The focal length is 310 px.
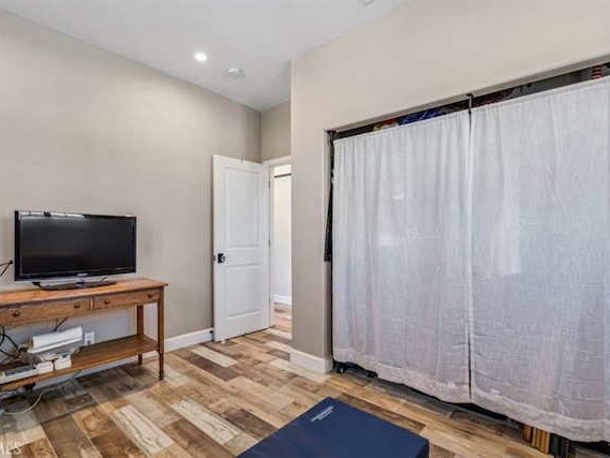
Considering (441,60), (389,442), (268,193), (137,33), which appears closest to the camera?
(389,442)

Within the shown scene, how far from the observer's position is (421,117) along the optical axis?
239 centimetres

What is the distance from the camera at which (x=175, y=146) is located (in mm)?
3369

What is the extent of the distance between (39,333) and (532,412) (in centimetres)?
353

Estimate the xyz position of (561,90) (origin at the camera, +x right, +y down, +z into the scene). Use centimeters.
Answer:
(144, -78, 179)

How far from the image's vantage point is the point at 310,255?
292cm

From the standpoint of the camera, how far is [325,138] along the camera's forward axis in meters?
2.85

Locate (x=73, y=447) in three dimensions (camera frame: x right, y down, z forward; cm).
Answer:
(-136, 128, 178)

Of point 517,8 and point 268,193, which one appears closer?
point 517,8

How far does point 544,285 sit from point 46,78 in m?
3.92

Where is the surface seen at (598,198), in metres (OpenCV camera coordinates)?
(1.55, -0.16, 1.69)

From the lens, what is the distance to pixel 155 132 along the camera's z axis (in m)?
3.21

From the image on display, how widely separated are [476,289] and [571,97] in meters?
1.22

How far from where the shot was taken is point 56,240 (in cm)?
237

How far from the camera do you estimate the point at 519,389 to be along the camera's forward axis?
1911 millimetres

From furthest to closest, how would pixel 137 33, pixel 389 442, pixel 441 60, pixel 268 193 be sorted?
pixel 268 193, pixel 137 33, pixel 441 60, pixel 389 442

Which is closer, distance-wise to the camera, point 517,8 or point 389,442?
point 389,442

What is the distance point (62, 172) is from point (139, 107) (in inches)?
38.5

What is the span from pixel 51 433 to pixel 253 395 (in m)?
1.29

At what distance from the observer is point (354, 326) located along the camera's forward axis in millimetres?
2706

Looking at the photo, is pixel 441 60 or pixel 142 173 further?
pixel 142 173

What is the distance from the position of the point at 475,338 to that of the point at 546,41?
1822 mm

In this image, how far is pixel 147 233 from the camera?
313 cm
